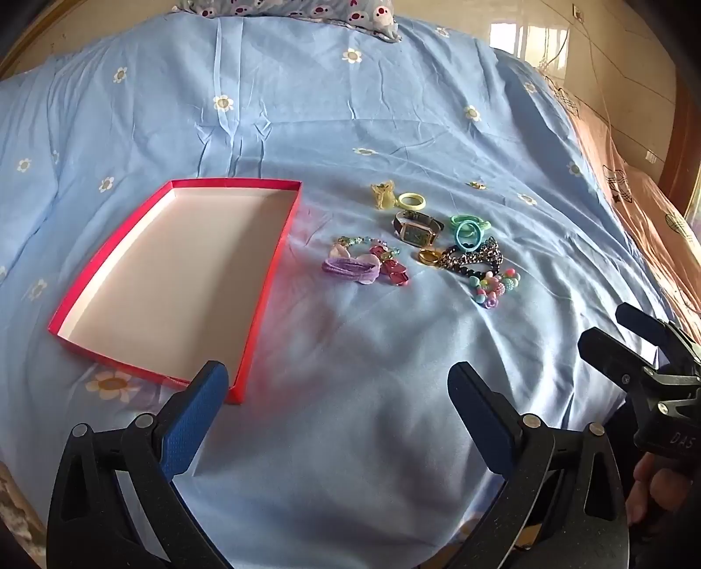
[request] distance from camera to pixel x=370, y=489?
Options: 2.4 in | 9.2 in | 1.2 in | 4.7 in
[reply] 4.7 in
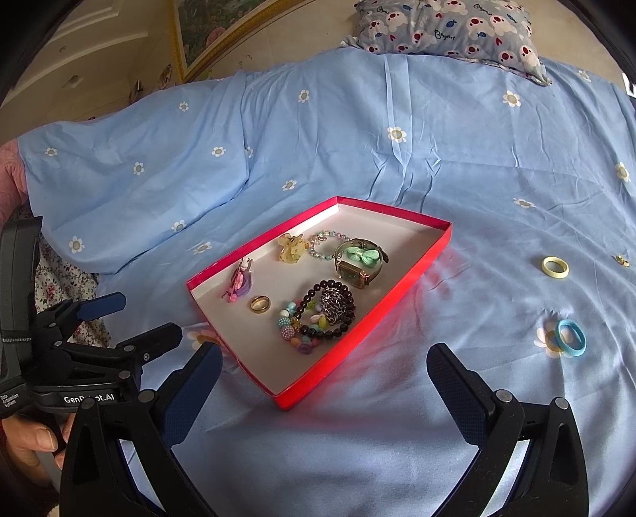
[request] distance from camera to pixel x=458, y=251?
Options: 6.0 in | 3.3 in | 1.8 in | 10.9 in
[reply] 10.9 in
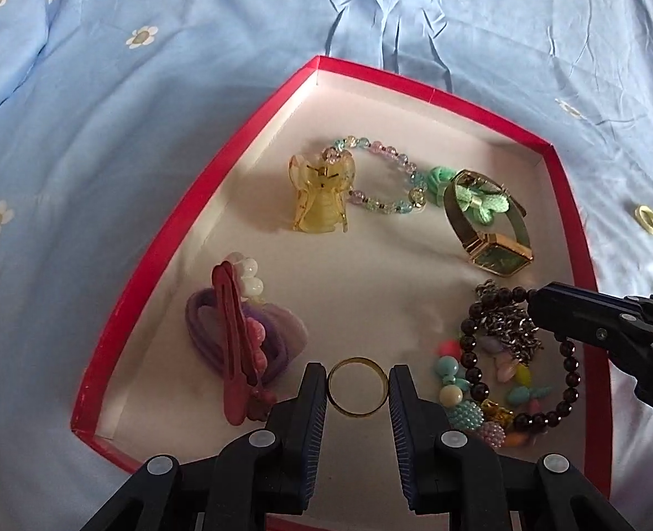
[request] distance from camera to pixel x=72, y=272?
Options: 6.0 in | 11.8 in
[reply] 6.0 in
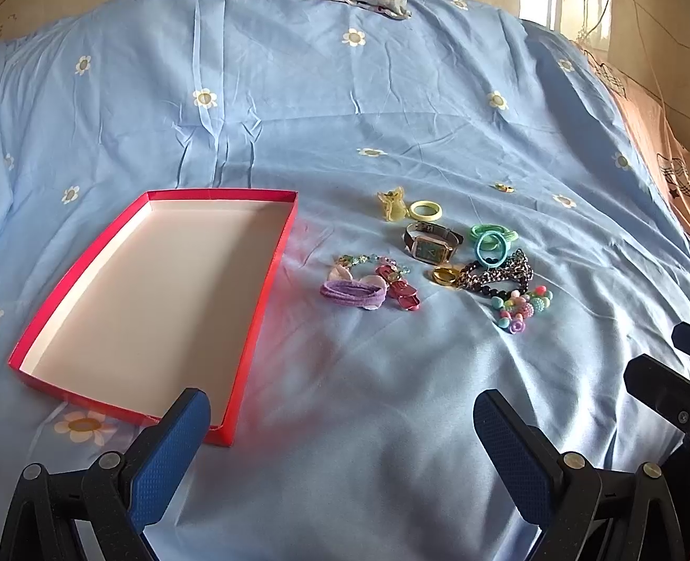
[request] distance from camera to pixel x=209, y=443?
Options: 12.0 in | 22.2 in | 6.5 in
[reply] 6.5 in
